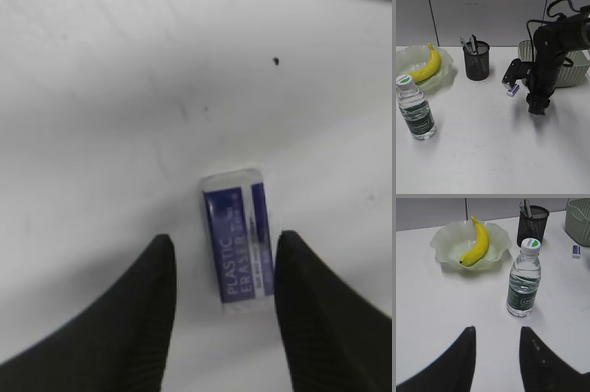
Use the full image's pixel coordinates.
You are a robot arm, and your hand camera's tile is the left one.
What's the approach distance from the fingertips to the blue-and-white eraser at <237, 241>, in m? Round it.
Around 0.01 m to go.

